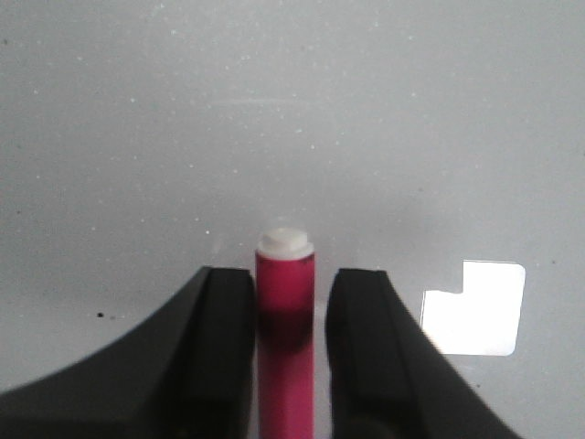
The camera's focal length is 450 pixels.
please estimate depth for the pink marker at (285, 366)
119 mm
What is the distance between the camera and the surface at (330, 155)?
124 mm
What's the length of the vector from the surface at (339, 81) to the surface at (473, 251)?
61 mm
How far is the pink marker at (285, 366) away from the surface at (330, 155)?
58 mm
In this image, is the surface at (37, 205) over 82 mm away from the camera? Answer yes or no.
yes
